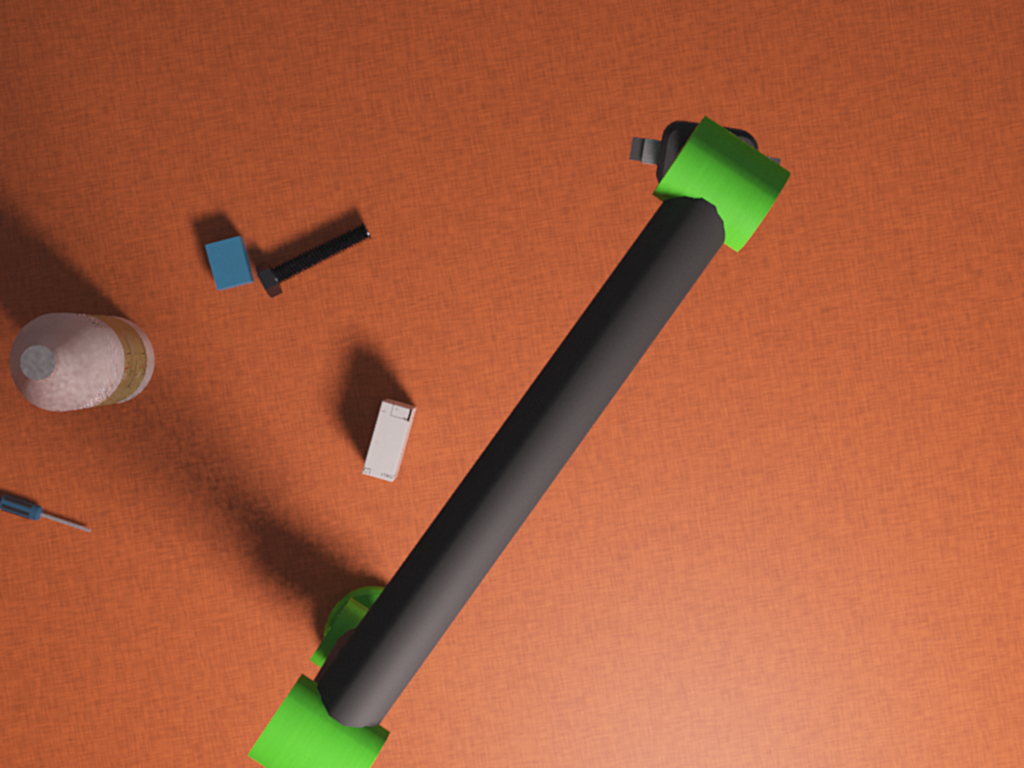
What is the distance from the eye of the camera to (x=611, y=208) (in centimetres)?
202.4

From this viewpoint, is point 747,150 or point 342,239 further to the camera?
point 342,239

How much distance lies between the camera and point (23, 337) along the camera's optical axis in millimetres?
1777

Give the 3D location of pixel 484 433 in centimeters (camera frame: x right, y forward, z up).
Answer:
(-2.8, 202.8, -5.0)

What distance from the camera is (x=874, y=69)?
6.630ft

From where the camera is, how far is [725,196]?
1.48 metres

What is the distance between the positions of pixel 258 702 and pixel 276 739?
24.36 inches

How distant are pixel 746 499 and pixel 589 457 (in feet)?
0.54

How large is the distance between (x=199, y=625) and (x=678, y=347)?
1.832ft

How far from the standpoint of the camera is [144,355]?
6.475ft

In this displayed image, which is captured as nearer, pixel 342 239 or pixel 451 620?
pixel 451 620

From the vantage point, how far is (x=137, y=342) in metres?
1.95

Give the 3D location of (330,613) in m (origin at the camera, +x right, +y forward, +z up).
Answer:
(-0.180, 2.001, -0.228)

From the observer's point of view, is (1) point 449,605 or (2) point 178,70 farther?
(2) point 178,70

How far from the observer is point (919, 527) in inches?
79.91

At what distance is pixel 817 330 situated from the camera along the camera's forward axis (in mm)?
2026

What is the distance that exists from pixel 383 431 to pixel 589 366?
20.30 inches
